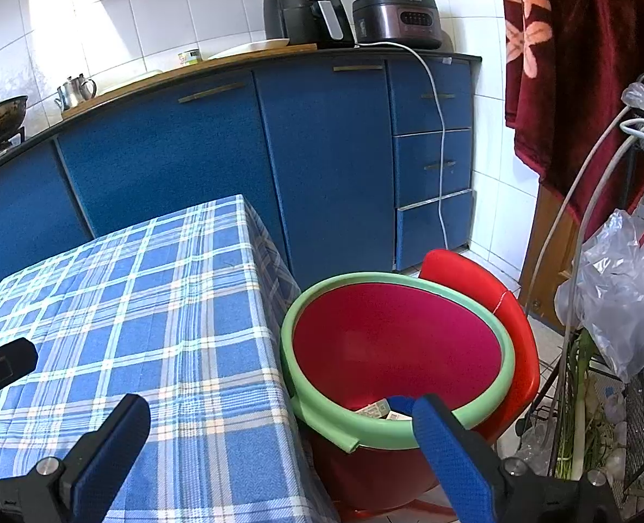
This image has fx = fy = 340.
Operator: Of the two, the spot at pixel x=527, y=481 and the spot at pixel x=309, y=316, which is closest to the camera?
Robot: The spot at pixel x=527, y=481
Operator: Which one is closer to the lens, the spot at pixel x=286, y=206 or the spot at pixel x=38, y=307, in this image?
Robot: The spot at pixel x=38, y=307
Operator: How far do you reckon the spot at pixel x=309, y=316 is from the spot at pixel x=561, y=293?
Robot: Roughly 37.3 centimetres
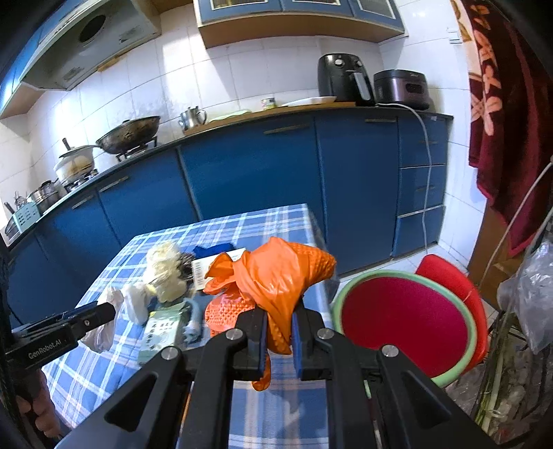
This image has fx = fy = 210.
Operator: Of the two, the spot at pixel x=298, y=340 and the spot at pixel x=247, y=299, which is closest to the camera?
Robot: The spot at pixel x=298, y=340
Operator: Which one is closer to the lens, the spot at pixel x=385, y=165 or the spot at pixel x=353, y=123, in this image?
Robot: The spot at pixel x=353, y=123
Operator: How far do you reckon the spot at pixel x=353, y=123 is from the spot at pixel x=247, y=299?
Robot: Roughly 78.0 centimetres
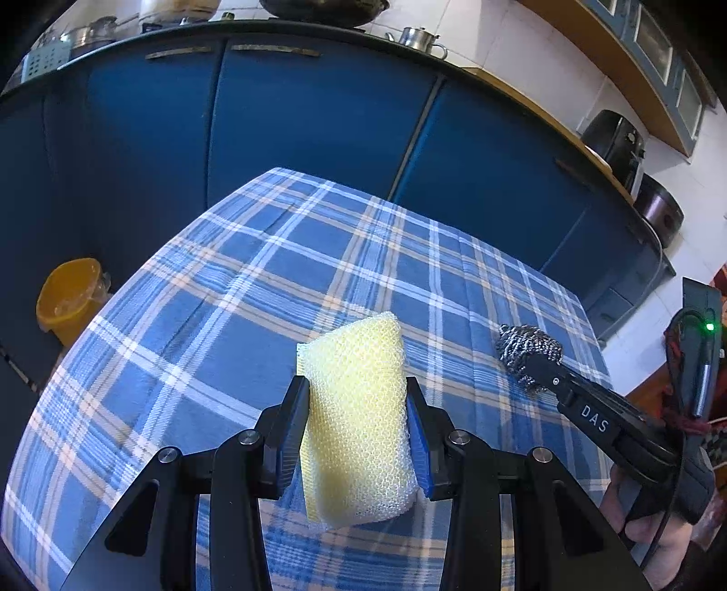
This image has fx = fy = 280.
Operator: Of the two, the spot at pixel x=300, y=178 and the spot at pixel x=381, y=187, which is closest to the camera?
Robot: The spot at pixel x=300, y=178
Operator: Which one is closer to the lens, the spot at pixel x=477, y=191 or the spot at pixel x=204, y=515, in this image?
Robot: The spot at pixel x=204, y=515
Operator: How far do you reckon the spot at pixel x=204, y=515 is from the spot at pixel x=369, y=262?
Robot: Roughly 23.7 centimetres
